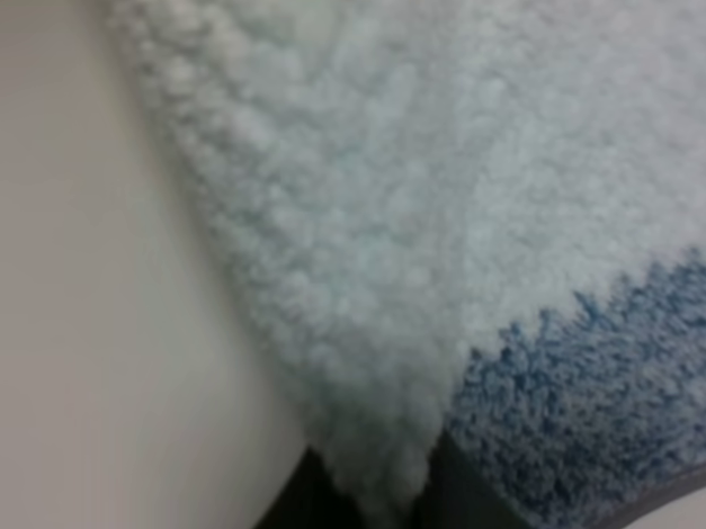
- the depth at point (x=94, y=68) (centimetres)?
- 14.2cm
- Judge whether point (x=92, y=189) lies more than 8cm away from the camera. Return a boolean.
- True
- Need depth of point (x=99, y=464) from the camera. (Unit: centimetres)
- 17.1cm
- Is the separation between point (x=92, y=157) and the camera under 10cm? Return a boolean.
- False
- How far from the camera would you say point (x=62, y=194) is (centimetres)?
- 15.1cm
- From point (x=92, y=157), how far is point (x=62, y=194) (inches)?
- 0.4in
